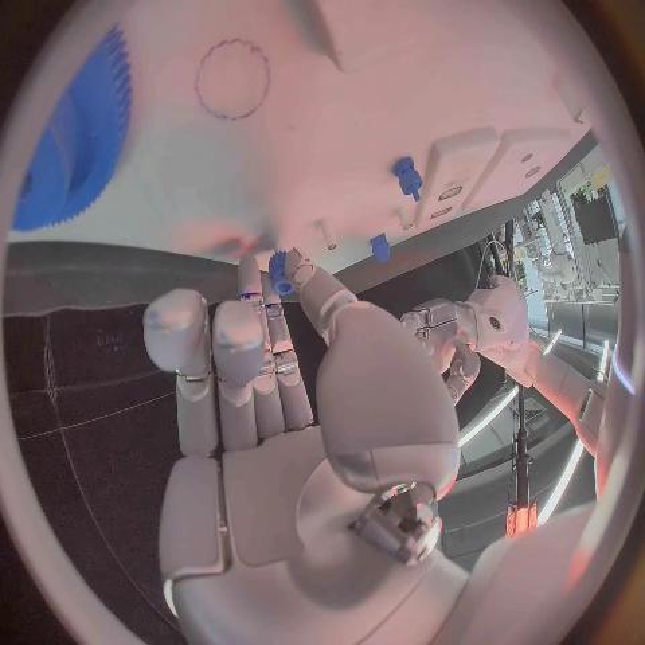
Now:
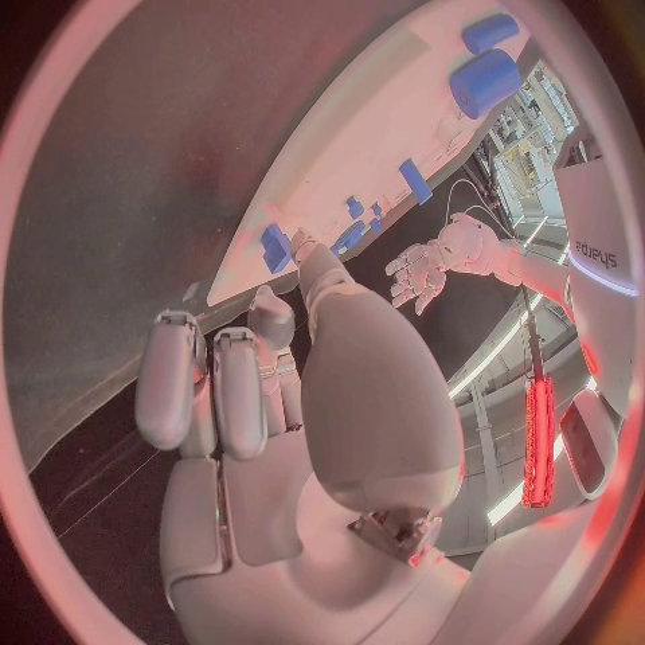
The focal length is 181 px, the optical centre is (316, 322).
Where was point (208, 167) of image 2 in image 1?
moved
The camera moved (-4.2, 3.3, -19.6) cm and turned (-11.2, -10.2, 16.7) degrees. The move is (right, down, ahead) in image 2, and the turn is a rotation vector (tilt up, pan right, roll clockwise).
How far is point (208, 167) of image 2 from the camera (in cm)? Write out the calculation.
In image 1: it moved, so can't triangulate
Depth by eye: about 5.7 cm
